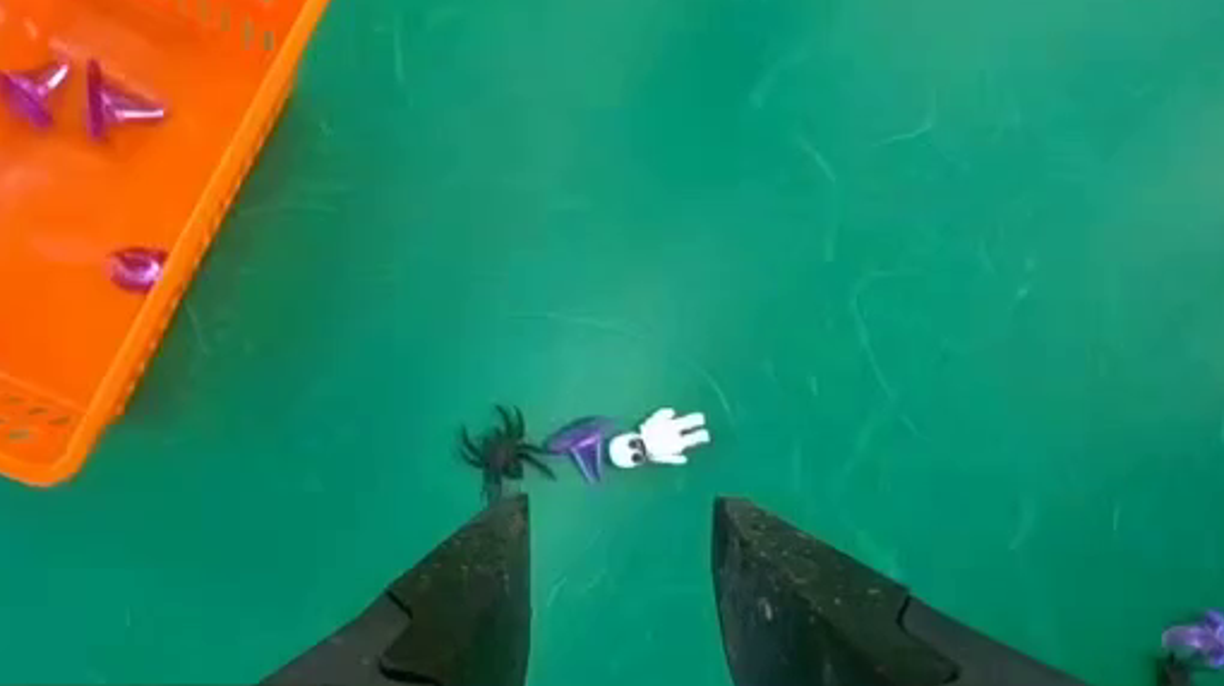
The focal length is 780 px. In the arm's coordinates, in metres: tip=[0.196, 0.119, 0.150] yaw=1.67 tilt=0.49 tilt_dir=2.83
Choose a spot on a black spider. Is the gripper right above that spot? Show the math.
Black spider: at (498, 447)
Spot straight below the gripper: (489, 496)
Gap right in the image: about 0.003 m
Gap up in the image: about 0.017 m
Image right, in the arm's axes = (cos(yaw), sin(yaw)) = (cos(1.67), sin(1.67)) = (-0.099, 0.995)
Image up, in the arm's axes = (-sin(yaw), cos(yaw)) = (-0.995, -0.099)
Move = gap right * image right + gap up * image up = 0.003 * (-0.099, 0.995) + 0.017 * (-0.995, -0.099) = (-0.017, 0.001) m
Target = tip + move = (0.196, 0.119) + (-0.017, 0.001) = (0.179, 0.120) m
Distance to move = sqrt((-0.017)^2 + 0.001^2) = 0.017 m
Lined up (within 0.02 m)? 0.017 < 0.02, so yes
